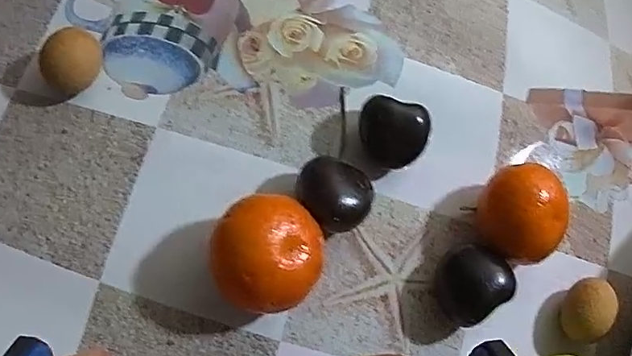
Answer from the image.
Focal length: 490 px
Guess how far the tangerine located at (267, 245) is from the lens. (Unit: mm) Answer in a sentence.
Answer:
The distance between the lens and the tangerine located at (267, 245) is 144 mm.
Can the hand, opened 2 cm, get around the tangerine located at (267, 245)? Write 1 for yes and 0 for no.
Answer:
0
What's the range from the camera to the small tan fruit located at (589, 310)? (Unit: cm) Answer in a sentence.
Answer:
From the viewpoint of this photo, the small tan fruit located at (589, 310) is 15.1 cm away.
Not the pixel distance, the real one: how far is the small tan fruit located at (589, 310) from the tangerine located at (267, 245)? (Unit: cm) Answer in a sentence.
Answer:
The straight-line distance between the small tan fruit located at (589, 310) and the tangerine located at (267, 245) is 12.5 cm.
